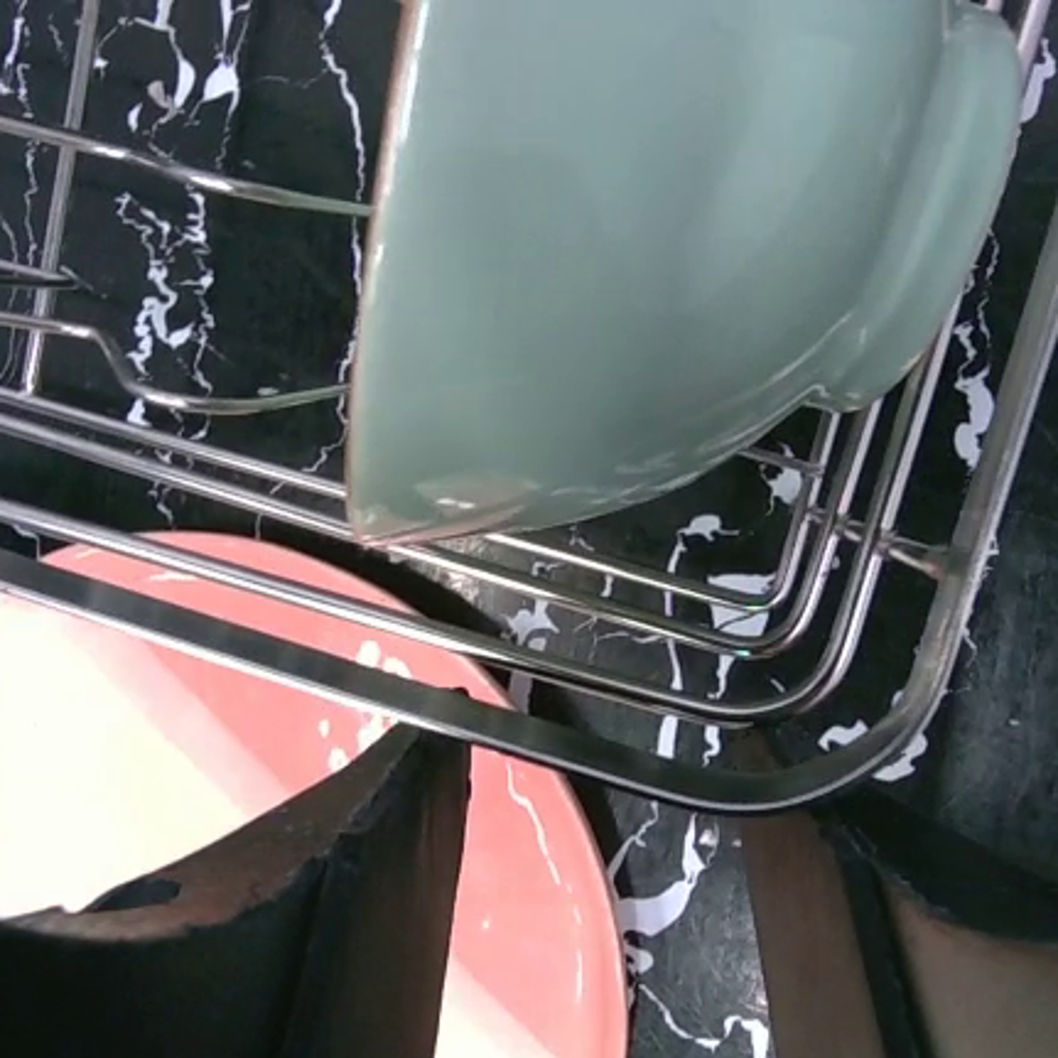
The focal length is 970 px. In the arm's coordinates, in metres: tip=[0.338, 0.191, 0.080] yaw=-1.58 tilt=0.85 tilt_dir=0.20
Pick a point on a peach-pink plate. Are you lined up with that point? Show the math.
Peach-pink plate: at (52, 754)
Spot straight below the gripper: (667, 674)
Gap right in the image ≈ -0.156 m
Gap up in the image ≈ -0.023 m
Image right, in the arm's axes = (cos(yaw), sin(yaw)) = (cos(-1.58), sin(-1.58)) = (-0.009, -1.000)
Image up, in the arm's axes = (-sin(yaw), cos(yaw)) = (1.000, -0.009)
Move = gap right × image right + gap up × image up = -0.156 × (-0.009, -1.000) + (-0.023) × (1.000, -0.009) = (-0.022, 0.156) m
Goal = tip + move = (0.338, 0.191) + (-0.022, 0.156) = (0.316, 0.347) m
Distance to move = √((-0.022)² + 0.156²) = 0.158 m
Lined up (within 0.02 m)? 0.158 ≥ 0.02, so no
